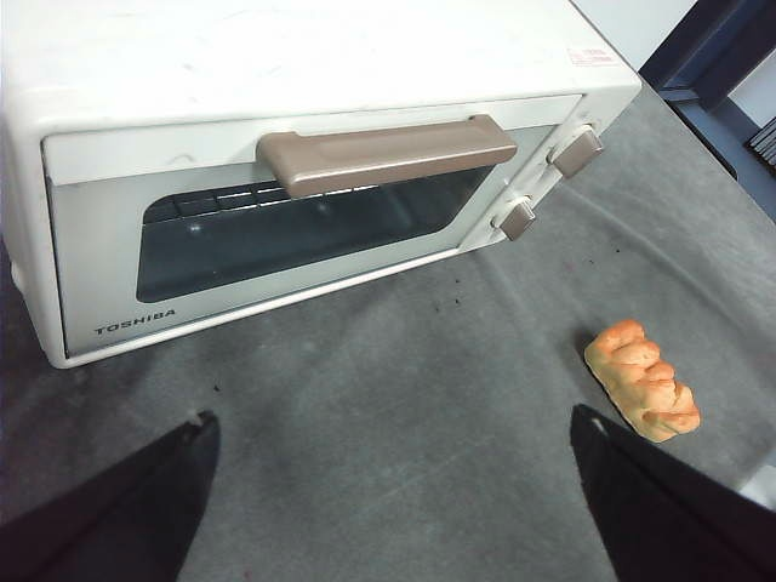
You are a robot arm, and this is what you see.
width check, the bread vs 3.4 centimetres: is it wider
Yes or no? Yes
